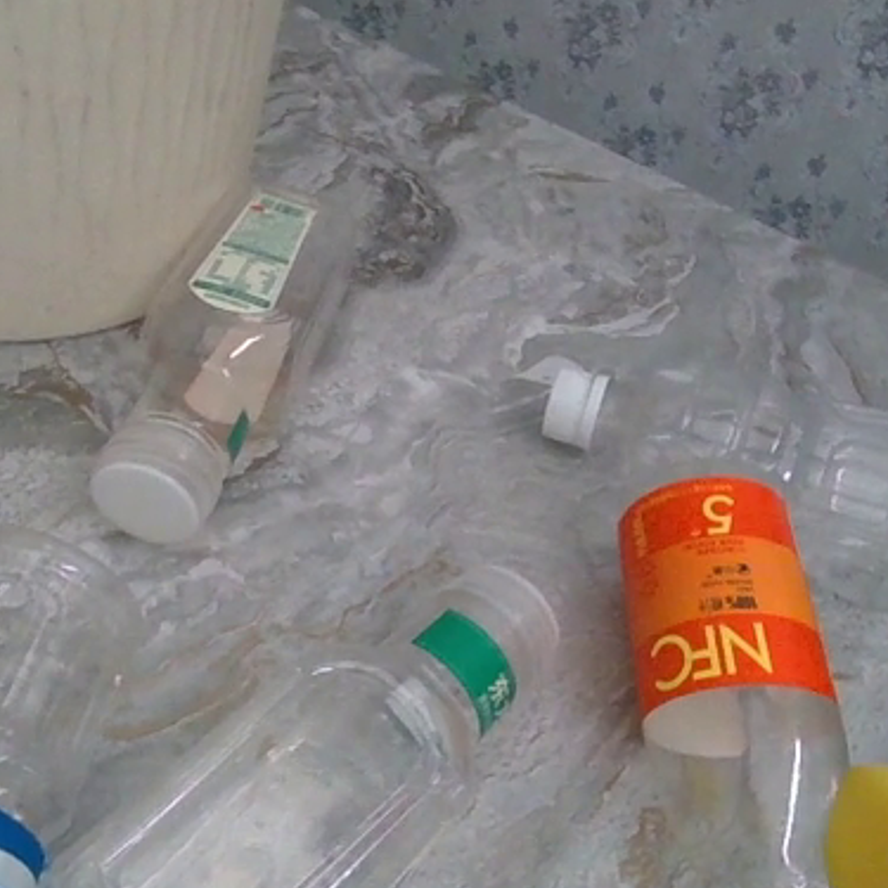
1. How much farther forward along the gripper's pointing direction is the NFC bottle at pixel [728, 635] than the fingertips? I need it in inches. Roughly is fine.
6 inches or so.
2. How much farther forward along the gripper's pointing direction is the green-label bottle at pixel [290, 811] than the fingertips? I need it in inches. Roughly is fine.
4 inches or so.
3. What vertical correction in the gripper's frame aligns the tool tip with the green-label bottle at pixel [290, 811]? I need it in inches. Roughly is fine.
You'd move 4 inches down.
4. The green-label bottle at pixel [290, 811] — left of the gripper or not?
Yep.
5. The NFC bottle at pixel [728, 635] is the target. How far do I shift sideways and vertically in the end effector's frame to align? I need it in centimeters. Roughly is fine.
Go 11 centimeters to the right and 9 centimeters down.
